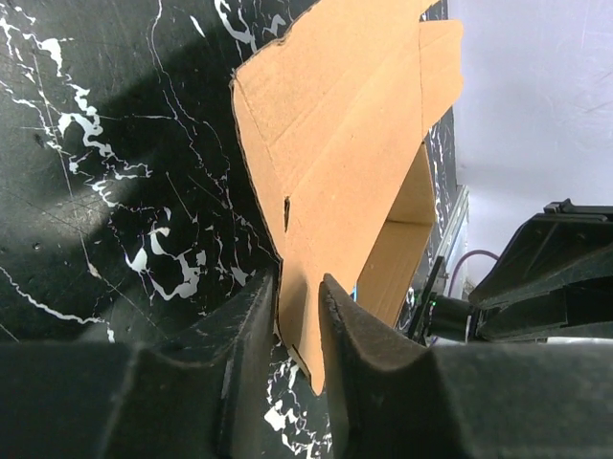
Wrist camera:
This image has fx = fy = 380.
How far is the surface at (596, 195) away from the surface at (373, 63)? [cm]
64.0 centimeters.
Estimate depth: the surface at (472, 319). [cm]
51.5 centimeters.
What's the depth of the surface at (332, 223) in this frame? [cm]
17.8 centimeters.
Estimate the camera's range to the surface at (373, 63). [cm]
18.6 centimeters.
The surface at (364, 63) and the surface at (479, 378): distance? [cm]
17.4 centimeters.
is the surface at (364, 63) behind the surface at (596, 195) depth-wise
No.
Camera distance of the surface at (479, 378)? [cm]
3.1 centimeters.
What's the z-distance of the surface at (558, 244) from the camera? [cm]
24.6 centimeters.
